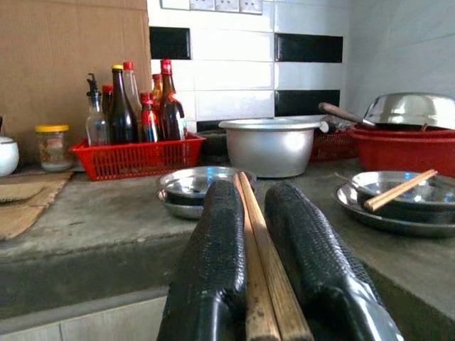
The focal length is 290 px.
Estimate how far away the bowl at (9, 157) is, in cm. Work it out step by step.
Actual size: about 9.1 cm
Edges: (9, 138), (9, 174)
Size in the image = 174 - 138 = 36 px
Distance = focal length * actual size / size in the image = 290 * 9.1 / 36 = 73.3 cm
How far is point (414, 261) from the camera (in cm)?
30.6
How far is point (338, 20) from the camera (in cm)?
104.9
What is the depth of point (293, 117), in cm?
106.2
